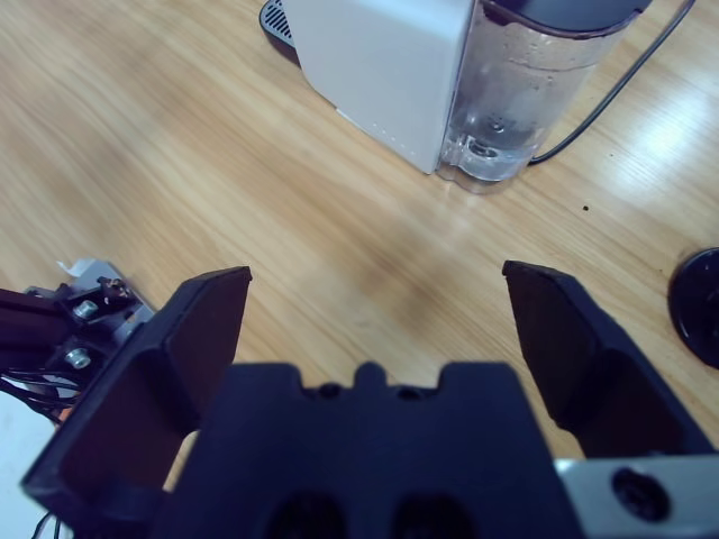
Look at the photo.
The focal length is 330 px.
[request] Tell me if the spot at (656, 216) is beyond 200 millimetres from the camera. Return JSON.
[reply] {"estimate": true}
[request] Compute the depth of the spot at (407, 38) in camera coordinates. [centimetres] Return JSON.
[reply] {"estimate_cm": 20.9}
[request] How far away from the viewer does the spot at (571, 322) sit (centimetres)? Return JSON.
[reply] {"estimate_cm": 8.1}
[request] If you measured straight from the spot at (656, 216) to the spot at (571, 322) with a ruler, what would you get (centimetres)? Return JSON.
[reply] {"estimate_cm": 31.8}
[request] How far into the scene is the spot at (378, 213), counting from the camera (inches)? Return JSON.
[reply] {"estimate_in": 12.6}
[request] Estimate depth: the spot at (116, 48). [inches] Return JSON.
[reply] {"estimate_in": 15.3}
